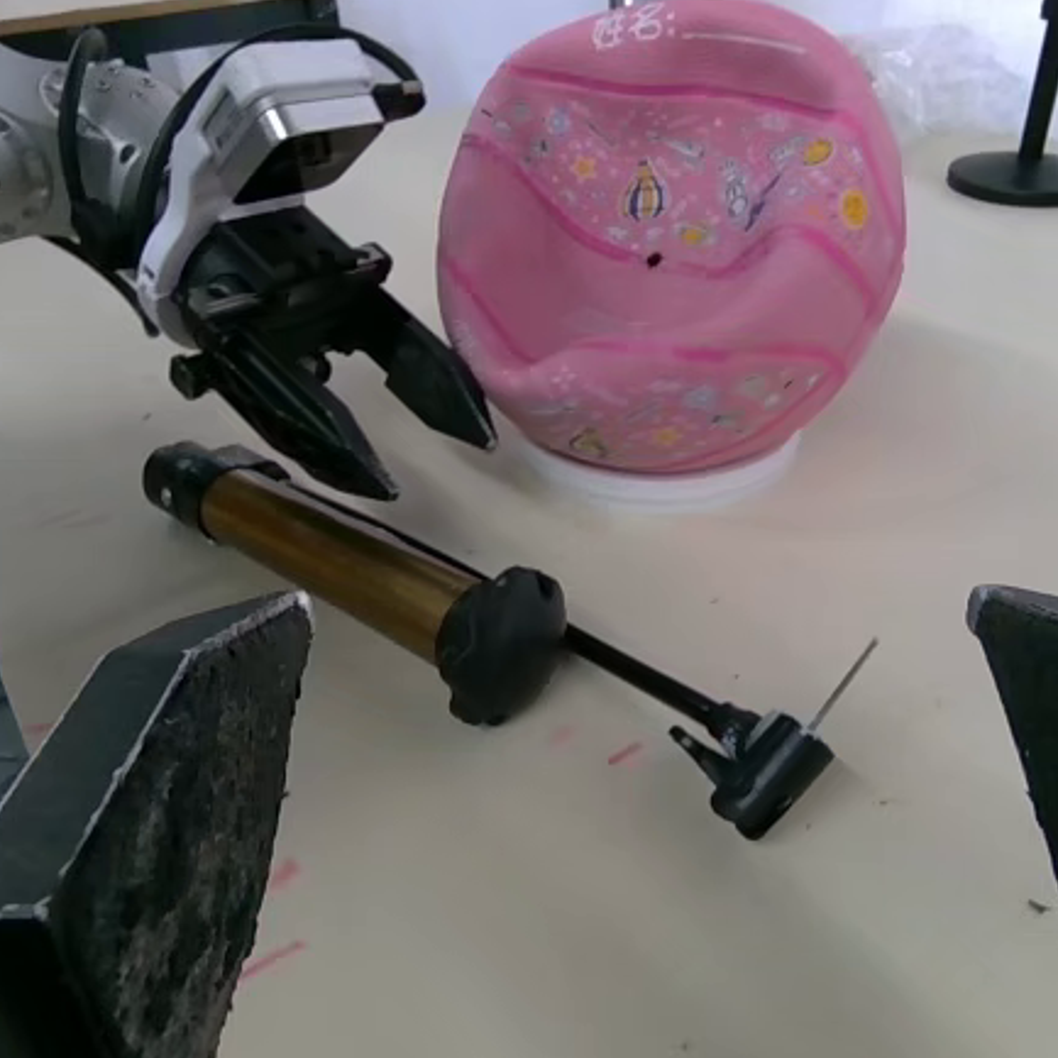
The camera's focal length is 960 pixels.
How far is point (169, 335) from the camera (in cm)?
32.8
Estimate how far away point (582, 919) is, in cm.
21.9
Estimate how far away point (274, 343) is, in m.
0.31
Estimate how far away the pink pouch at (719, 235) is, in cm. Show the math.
Physical size: about 15.8 cm
Edges: (441, 235), (905, 235)
Apparent size = 905 - 441 = 464 px
Depth = focal length * physical size / apparent size = 960 * 15.8 / 464 = 32.7 cm
